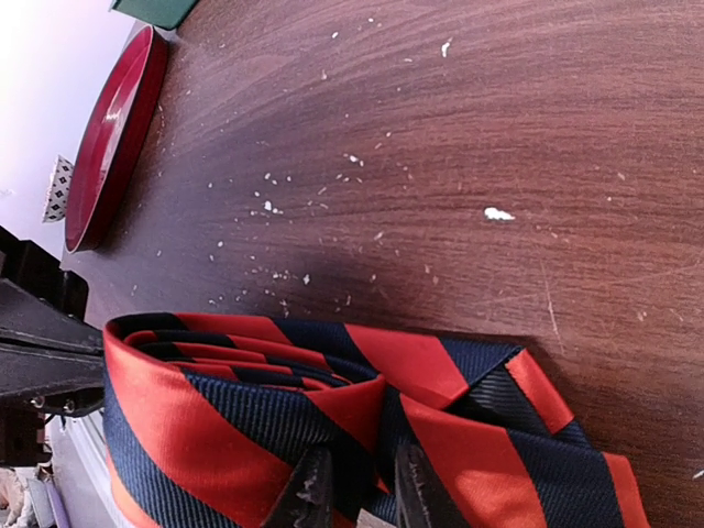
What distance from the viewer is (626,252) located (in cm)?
7.9

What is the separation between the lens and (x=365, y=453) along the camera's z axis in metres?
0.088

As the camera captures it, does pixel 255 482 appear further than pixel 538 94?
No

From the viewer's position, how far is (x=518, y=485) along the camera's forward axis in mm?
73

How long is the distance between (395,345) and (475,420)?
3.2cm

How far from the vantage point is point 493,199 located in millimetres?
105

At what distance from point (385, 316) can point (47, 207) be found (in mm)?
578

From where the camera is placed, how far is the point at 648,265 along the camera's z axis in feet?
0.247

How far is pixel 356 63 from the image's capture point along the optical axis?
148 mm

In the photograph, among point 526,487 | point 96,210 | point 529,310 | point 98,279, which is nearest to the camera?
point 526,487

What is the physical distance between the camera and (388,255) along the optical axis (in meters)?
0.124

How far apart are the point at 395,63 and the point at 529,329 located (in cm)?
11.1

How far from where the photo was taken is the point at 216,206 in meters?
0.196

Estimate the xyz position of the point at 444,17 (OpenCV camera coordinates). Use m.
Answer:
(0.035, -0.097, 0.124)

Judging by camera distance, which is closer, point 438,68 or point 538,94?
point 538,94

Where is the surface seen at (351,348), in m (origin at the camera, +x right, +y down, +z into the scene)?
(-0.002, 0.027, 0.112)

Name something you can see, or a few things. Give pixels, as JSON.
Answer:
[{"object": "tie", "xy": [253, 418]}]

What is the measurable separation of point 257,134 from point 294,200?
54 mm
